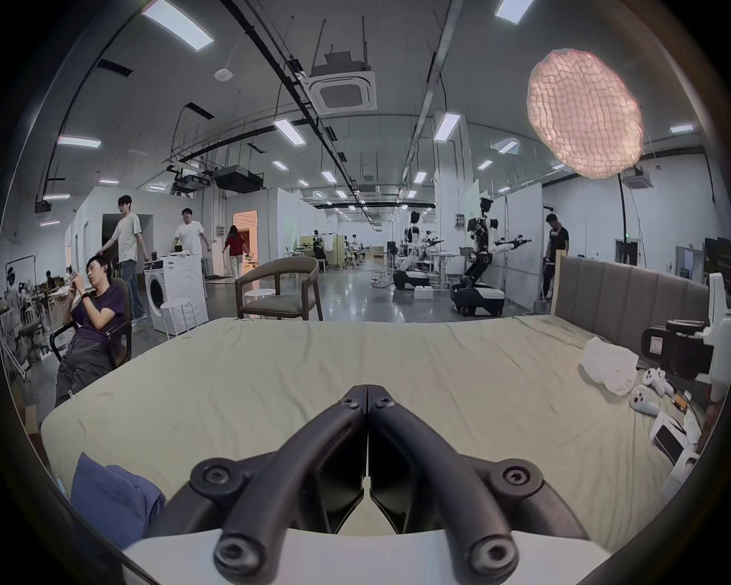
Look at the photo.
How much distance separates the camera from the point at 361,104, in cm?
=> 261.6 cm
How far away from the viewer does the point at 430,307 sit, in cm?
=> 298.0 cm
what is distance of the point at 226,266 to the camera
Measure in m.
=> 6.562 m
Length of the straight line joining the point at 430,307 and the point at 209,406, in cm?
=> 289.9 cm
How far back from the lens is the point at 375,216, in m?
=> 7.450 m
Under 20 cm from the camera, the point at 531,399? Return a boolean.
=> false
